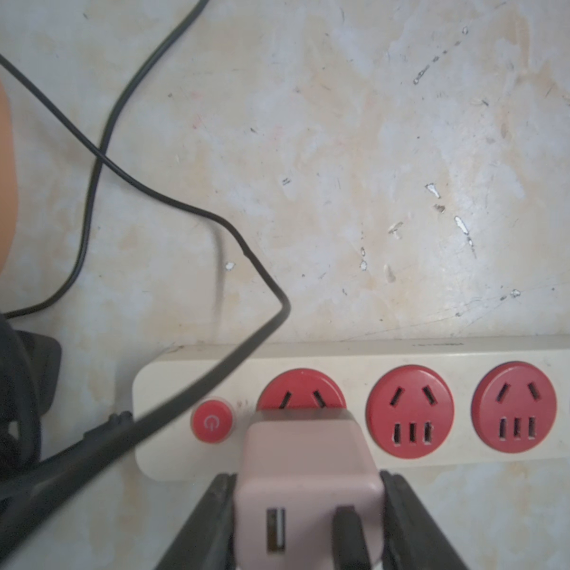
In image terms, the vertical direction the pink adapter seen at (306,459) must move to reach the power strip seen at (469,352) is up.
Left/right direction to push the pink adapter seen at (306,459) to the power strip seen at (469,352): right.
Pushing the pink adapter seen at (306,459) to the power strip seen at (469,352) moves it, in depth from the camera, farther
